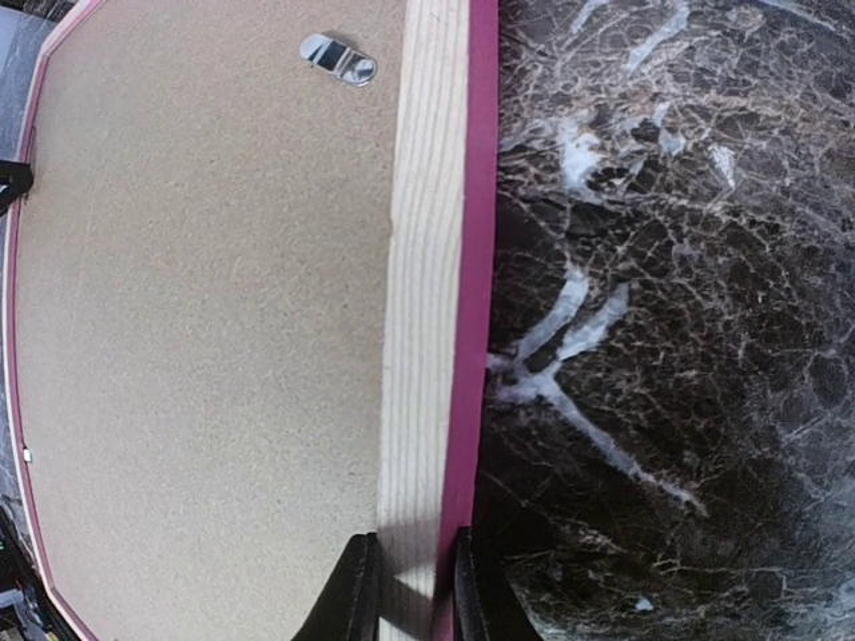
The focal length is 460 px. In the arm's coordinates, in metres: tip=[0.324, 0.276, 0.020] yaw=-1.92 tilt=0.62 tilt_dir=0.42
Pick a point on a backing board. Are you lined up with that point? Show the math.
Backing board: at (202, 335)
Going straight down, the gripper lands at: (417, 553)
Gap right in the image ≈ -0.080 m
Gap up in the image ≈ 0.047 m
Image right, in the arm's axes = (cos(yaw), sin(yaw)) = (cos(-1.92), sin(-1.92)) = (-0.342, -0.940)
Image up, in the arm's axes = (-sin(yaw), cos(yaw)) = (0.940, -0.342)
Move = gap right × image right + gap up × image up = -0.080 × (-0.342, -0.940) + 0.047 × (0.940, -0.342) = (0.072, 0.059) m
Target = tip + move = (0.324, 0.276) + (0.072, 0.059) = (0.396, 0.335) m
Distance to move = √(0.072² + 0.059²) = 0.093 m
Lined up (within 0.02 m)? 0.093 ≥ 0.02, so no
